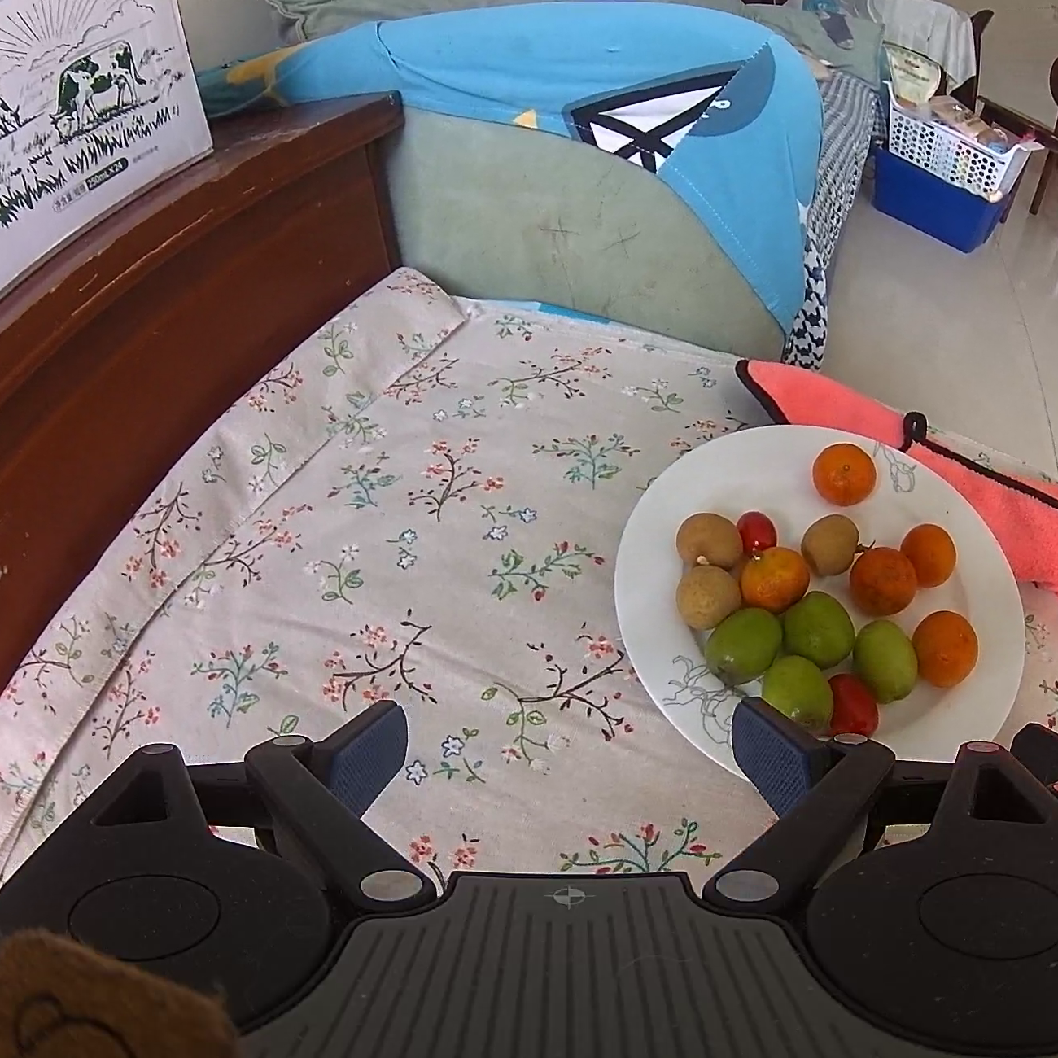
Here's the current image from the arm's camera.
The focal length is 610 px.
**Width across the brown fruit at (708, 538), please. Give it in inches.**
1.1in

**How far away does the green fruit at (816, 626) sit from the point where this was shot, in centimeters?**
23.2cm

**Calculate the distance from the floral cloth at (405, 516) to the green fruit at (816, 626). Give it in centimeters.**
20.9cm

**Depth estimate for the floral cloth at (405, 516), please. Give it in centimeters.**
31.1cm

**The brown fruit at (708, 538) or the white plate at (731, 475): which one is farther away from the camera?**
The white plate

